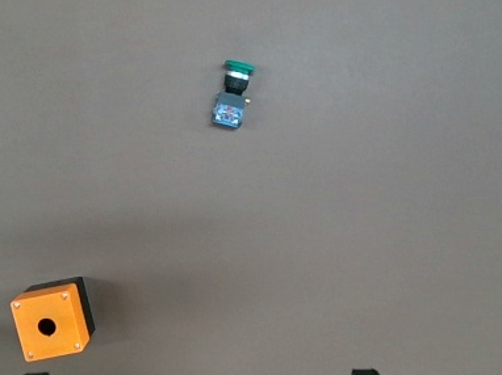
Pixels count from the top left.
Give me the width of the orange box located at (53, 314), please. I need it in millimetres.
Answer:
89 mm
